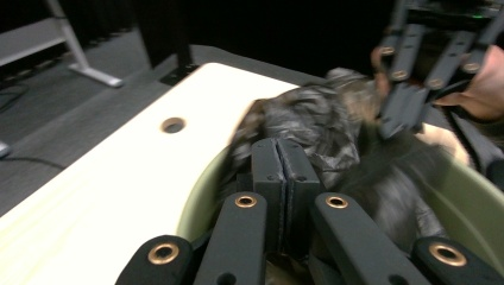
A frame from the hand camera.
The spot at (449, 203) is 16.7 cm above the table.
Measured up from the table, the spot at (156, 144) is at 0.0 cm.
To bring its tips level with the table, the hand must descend 25.5 cm.
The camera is 34.2 cm above the table.
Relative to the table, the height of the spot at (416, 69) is 25.0 cm.
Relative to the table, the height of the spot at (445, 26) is 27.7 cm.
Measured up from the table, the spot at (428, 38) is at 26.8 cm.
